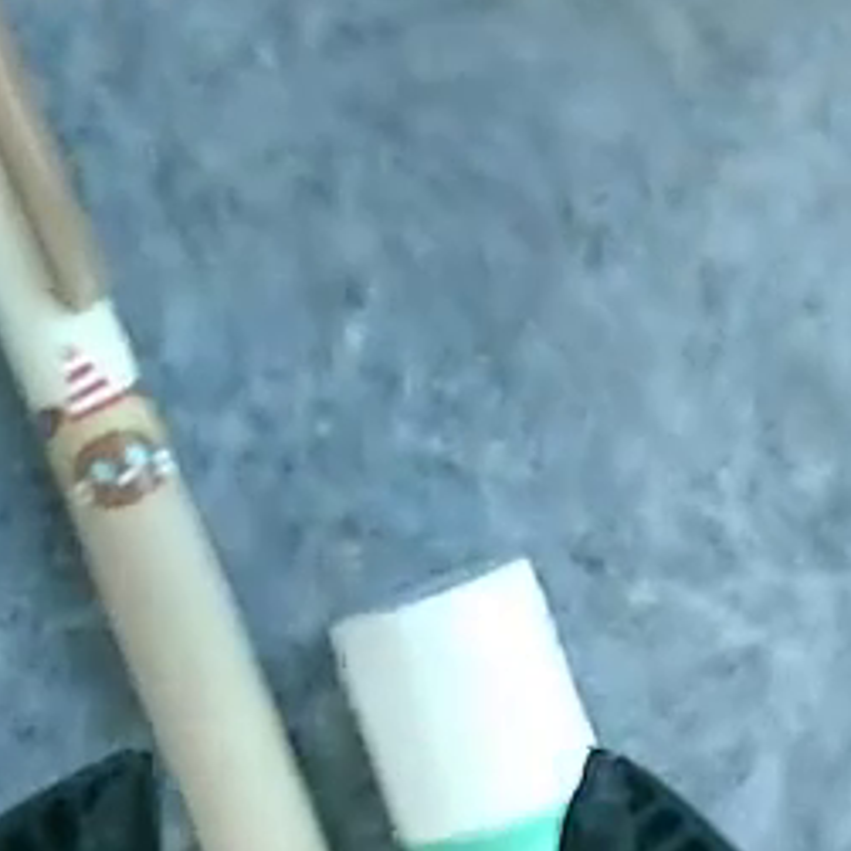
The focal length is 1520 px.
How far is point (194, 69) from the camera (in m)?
0.155
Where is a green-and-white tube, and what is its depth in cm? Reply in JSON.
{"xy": [472, 717], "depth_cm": 13.8}
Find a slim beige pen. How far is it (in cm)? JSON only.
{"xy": [154, 571], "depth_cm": 14.2}
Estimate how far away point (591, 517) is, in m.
0.158
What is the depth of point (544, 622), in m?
0.143
